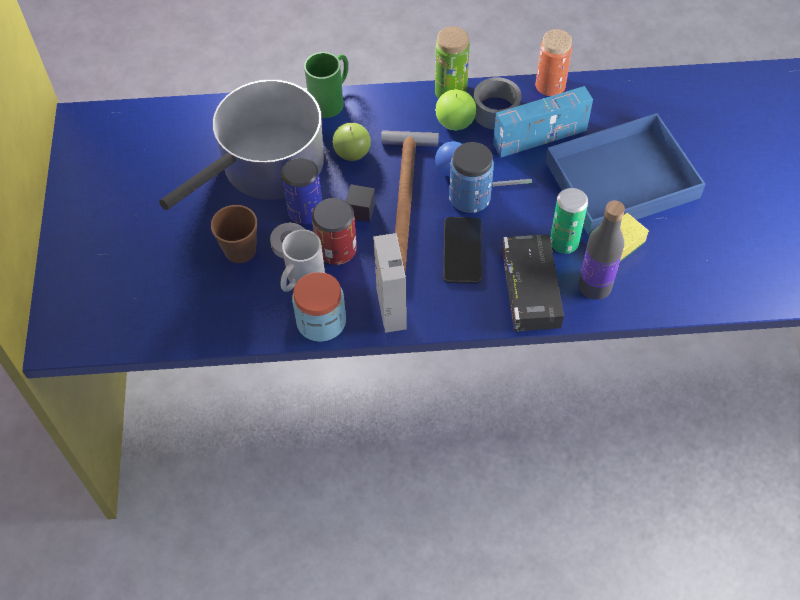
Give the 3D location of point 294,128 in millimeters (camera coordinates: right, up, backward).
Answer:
(-208, 338, -2128)

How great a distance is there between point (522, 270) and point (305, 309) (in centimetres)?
39.2

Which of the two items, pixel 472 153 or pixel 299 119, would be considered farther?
pixel 299 119

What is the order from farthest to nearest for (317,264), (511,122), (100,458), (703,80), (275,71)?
(275,71)
(100,458)
(703,80)
(511,122)
(317,264)

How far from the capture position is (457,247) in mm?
1968

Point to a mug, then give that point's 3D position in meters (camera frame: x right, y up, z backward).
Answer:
(301, 249), at (-0.177, 0.091, -1.939)

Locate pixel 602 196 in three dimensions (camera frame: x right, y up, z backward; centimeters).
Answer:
(38.1, 19.5, -203.1)

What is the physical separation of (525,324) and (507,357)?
783 mm

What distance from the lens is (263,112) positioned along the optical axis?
2113 mm

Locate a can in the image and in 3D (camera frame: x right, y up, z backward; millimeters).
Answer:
(568, 220), at (293, 138, -1877)

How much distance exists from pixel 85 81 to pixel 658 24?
1.700 meters

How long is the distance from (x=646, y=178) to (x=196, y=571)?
4.175 feet

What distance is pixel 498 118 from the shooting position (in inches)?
79.73

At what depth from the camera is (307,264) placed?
73.59 inches

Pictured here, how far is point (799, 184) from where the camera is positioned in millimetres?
2044

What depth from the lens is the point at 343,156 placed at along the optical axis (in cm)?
205.6

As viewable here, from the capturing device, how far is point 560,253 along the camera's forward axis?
6.457 feet

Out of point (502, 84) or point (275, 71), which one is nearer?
point (502, 84)

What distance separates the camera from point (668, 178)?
2052 mm
